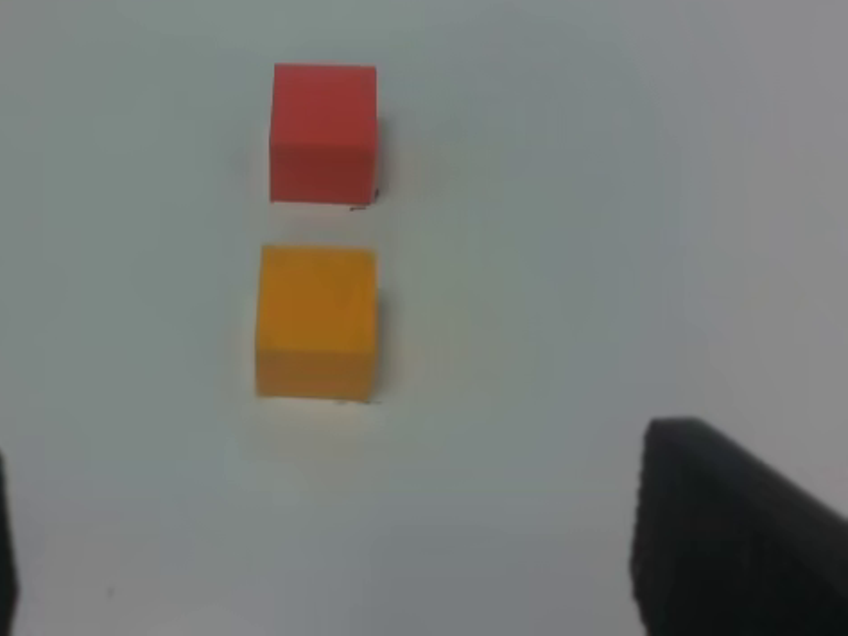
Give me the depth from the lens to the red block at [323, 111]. 41.8 cm
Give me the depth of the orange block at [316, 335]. 36.5 cm
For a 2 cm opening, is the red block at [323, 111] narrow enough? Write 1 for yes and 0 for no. 0
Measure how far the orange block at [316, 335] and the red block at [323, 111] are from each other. 9.6 cm
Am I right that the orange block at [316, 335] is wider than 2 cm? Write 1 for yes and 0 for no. 1
